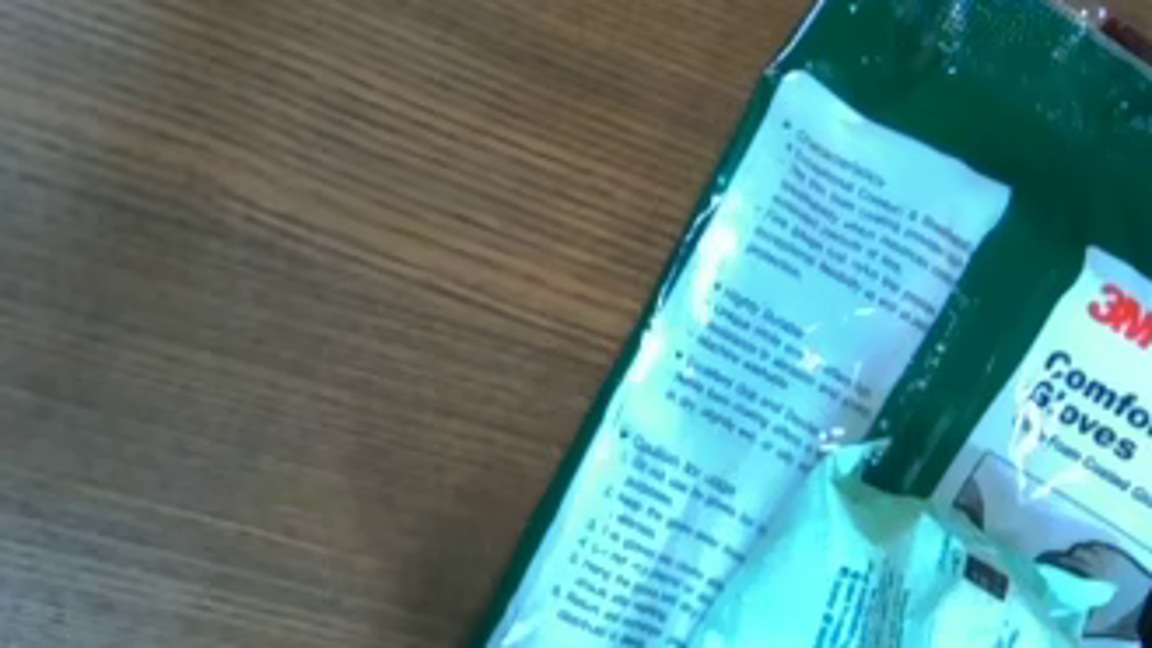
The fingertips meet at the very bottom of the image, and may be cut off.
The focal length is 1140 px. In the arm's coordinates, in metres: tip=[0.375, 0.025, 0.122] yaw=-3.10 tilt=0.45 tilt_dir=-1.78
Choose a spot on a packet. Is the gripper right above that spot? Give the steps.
Packet: at (1010, 274)
Where the gripper would land: (461, 381)
Offset right in the picture ≈ 0.109 m
Offset up in the picture ≈ 0.022 m
Picture right, in the arm's axes = (cos(yaw), sin(yaw)) = (cos(-3.10), sin(-3.10)) = (-0.999, -0.042)
Picture up, in the arm's axes = (-sin(yaw), cos(yaw)) = (0.042, -0.999)
Move = offset right · picture right + offset up · picture up = 0.109 · (-0.999, -0.042) + 0.022 · (0.042, -0.999) = (-0.108, -0.027) m
Target = tip + move = (0.375, 0.025) + (-0.108, -0.027) = (0.267, -0.002) m
Distance to move = √((-0.108)² + (-0.027)²) = 0.111 m
Lined up (within 0.02 m)? 0.111 ≥ 0.02, so no
